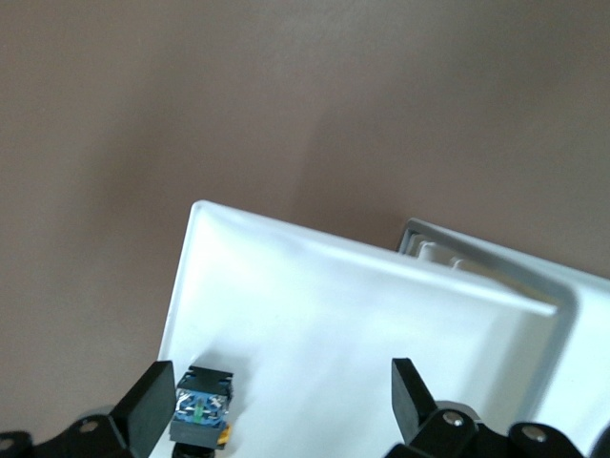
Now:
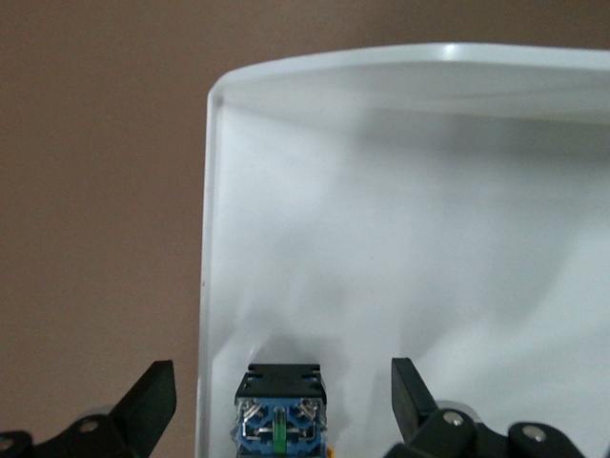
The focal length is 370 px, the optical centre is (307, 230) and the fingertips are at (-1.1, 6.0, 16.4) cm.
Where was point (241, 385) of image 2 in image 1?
[181, 380]
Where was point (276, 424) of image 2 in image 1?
[197, 406]
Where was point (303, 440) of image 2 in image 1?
[211, 418]
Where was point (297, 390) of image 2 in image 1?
[214, 389]
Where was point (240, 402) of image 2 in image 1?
[179, 390]
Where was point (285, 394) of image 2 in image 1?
[206, 390]
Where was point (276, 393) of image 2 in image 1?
[201, 389]
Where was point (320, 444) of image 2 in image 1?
[221, 421]
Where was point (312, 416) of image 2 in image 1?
[219, 405]
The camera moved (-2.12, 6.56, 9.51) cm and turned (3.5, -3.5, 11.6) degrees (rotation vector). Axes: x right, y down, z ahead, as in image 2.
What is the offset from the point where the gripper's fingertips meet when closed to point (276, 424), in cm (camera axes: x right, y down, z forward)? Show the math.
Same point in image 1: (197, 406)
Lens distortion: small, but the parallax is too slight for a reliable depth
Depth by eye: about 17.2 cm
Right of the camera = (x - centre x) * depth / focal length = (276 - 307) * 17.2 / 370 = -1.4 cm
Down from the camera = (y - centre y) * depth / focal length = (424 - 230) * 17.2 / 370 = 9.0 cm
From the fingertips = (right, down, depth) - fingertips = (-1.4, 9.0, 17.2) - (-1.1, 6.0, 16.4) = (-0.3, 3.0, 0.8) cm
Between the fingers? no
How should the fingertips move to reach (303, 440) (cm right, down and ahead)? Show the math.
Same point in image 1: (211, 418)
Lens distortion: small
Without the rotation = (211, 418) rotated by (-3.5, 3.5, -11.6) degrees = (274, 459)
Shift in x = 274 - 303 = -29 px
Pixels from centre = 274 - 307 = -33 px
Depth = (focal length * move right - pixels from centre * move ahead) / shift = (370 * (-2.12) - (-33) * 9.51) / (-29) = (-784.4 - (-313.83)) / (-29) = -470.57 / (-29) = 16.2 cm
Right of the camera = (x - centre x) * depth / focal length = (303 - 307) * 16.2 / 370 = -0.2 cm
Down from the camera = (y - centre y) * depth / focal length = (440 - 230) * 16.2 / 370 = 9.2 cm
From the fingertips = (right, down, depth) - fingertips = (-0.2, 9.2, 16.2) - (-1.1, 6.0, 16.4) = (0.9, 3.2, -0.2) cm
Between the fingers? no
